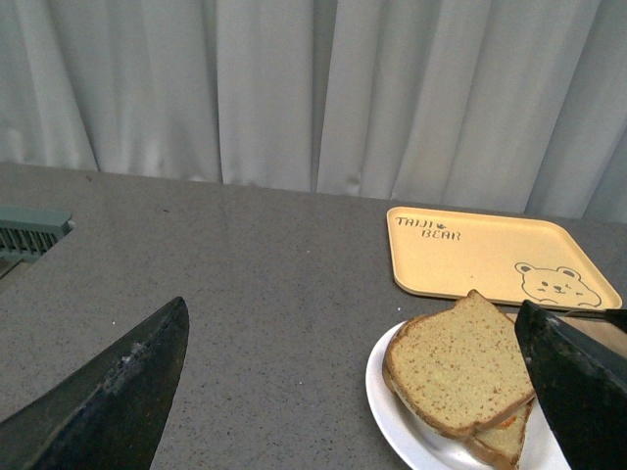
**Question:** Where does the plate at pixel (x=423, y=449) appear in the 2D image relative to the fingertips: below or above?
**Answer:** below

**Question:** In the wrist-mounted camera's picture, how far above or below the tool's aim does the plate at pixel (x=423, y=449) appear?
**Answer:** down by 9.7 in

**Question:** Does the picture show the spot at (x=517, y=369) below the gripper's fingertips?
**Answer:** yes

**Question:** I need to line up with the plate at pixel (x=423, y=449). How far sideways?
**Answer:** right by 3.2 in

